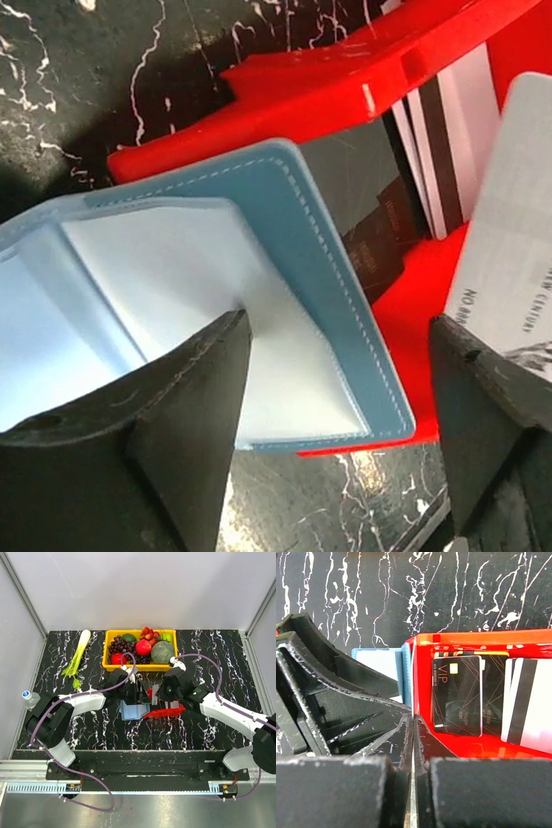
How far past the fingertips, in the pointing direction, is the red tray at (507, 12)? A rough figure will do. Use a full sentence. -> The axial distance from the jaws to the red tray at (507, 12) is 57 millimetres.
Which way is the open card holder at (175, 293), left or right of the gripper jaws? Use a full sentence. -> Horizontally, the open card holder at (175, 293) is offset from the gripper to the left.
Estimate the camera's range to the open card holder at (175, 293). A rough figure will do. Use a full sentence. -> The camera sees the open card holder at (175, 293) at a depth of 145 millimetres.
